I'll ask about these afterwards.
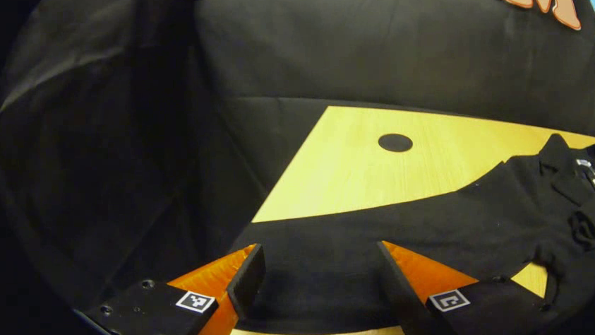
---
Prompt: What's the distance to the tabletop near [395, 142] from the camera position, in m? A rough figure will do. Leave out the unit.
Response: 0.33

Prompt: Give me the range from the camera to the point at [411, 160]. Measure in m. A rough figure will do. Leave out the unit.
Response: 0.29

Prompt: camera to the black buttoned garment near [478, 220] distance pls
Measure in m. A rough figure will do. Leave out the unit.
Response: 0.17

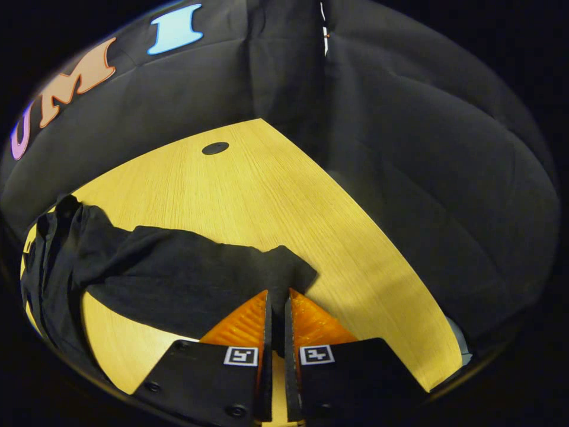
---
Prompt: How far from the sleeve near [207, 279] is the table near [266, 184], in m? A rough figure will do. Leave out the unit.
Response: 0.16

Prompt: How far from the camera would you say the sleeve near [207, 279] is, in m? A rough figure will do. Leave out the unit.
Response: 0.16

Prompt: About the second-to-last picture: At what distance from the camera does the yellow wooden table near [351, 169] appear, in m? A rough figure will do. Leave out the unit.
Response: 0.29

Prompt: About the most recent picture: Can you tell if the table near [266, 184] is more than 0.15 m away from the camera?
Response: yes

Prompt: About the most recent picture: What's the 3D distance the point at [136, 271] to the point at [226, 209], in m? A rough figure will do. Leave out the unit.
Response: 0.14

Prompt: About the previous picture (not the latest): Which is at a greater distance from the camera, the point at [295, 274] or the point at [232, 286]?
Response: point at [295, 274]

